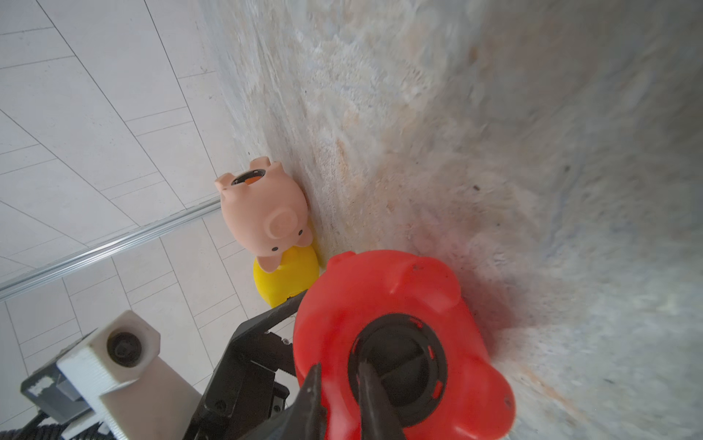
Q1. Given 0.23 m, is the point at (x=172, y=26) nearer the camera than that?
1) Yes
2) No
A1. 2

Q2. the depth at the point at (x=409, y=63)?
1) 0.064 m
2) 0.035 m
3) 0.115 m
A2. 3

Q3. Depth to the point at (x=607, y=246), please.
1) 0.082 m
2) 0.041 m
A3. 1

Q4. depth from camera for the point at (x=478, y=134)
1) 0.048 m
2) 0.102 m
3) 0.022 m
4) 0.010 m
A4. 2

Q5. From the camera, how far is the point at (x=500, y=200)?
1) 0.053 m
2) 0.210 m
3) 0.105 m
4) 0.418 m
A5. 3

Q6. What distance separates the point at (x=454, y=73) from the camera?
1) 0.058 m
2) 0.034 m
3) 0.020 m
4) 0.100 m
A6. 4

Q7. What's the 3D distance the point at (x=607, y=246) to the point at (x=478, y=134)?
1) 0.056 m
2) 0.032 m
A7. 1

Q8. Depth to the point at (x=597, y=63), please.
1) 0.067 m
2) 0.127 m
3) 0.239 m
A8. 1

